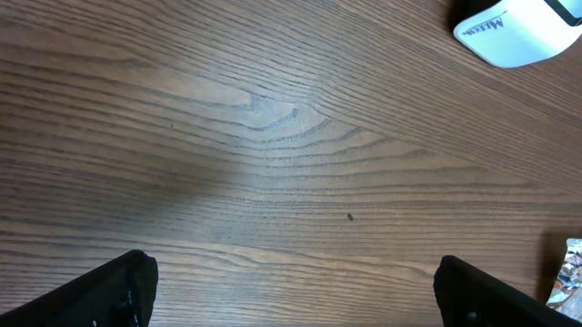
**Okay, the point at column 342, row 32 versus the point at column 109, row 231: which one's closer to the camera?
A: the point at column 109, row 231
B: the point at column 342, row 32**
A

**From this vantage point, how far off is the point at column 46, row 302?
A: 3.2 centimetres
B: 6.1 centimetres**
B

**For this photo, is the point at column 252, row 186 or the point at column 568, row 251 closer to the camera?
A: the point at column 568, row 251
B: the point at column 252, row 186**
B

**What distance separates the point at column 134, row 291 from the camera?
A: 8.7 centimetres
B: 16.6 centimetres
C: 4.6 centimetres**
A

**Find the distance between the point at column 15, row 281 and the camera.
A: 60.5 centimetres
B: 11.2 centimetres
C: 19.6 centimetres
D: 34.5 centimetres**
C

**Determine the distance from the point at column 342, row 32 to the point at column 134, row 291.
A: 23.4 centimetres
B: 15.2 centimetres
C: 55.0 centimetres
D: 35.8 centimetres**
A

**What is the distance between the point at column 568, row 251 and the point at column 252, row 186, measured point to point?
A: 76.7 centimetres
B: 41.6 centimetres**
B

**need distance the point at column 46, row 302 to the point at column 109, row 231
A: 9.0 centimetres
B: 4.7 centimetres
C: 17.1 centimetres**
C

